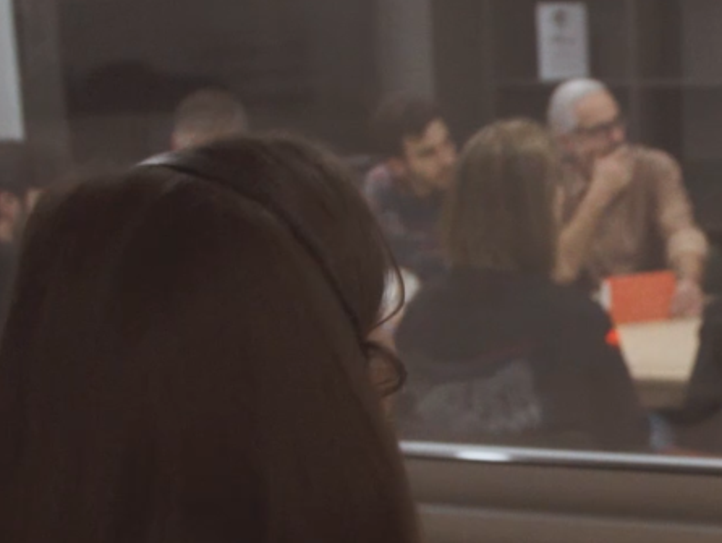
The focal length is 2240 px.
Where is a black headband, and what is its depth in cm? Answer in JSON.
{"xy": [264, 203], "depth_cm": 129.4}
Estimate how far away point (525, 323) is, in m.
2.157
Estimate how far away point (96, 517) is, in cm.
125.4
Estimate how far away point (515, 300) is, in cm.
216.5
